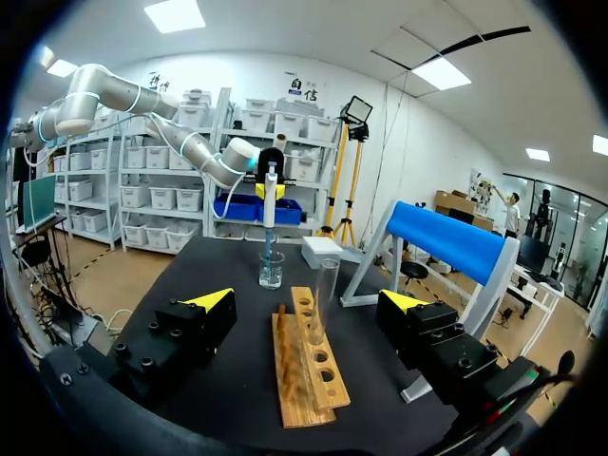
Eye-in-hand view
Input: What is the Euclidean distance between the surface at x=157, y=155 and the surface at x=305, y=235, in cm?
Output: 194.1
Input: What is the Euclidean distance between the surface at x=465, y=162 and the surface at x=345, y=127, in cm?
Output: 312.0
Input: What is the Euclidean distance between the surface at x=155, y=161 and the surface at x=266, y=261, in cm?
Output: 192.3
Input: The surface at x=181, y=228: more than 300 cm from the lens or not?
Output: Nope
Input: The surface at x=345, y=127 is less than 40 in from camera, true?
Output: Nope
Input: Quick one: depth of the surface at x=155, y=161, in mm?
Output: 1518
